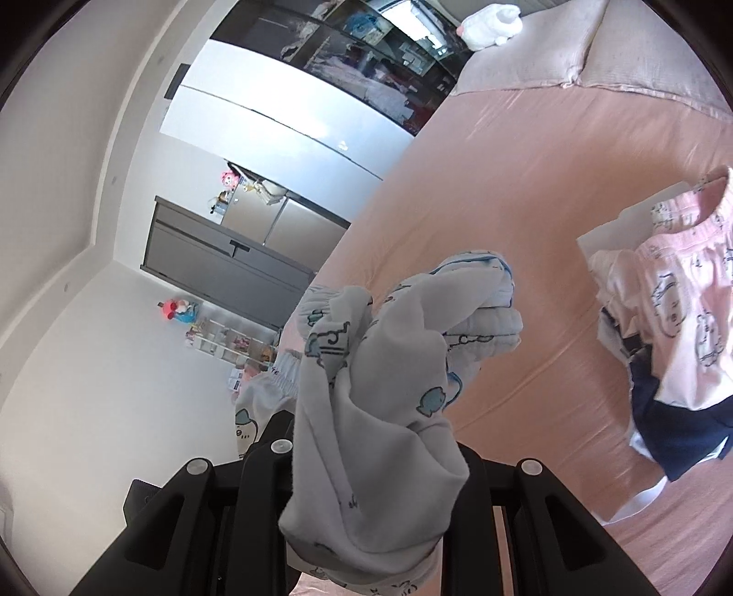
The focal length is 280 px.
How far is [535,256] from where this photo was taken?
13.99 inches

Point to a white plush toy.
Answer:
[490,20]

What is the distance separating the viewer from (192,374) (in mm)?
2202

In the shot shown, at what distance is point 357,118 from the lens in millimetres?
1611

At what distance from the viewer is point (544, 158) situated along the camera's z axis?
39.0cm

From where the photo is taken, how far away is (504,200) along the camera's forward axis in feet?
1.519

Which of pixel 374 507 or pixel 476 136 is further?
pixel 476 136

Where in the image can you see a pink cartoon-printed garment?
[682, 293]

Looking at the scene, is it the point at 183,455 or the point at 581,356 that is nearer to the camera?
the point at 581,356

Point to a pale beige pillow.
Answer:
(549, 50)

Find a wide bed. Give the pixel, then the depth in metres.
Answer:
(526, 193), 0.412 metres

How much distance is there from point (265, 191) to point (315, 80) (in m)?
0.893

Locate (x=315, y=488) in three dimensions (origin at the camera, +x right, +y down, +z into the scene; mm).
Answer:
(-13, 42, 61)

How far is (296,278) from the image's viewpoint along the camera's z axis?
2796 mm

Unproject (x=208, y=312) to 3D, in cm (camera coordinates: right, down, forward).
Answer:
(-171.7, -7.6, 274.8)

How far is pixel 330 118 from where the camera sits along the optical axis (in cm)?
158.7

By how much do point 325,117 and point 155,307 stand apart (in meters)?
2.474

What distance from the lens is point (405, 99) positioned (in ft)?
5.162

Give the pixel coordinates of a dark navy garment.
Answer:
[674,431]

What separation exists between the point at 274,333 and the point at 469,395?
2944 millimetres

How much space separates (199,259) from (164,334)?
849 mm

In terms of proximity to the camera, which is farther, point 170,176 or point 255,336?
point 255,336
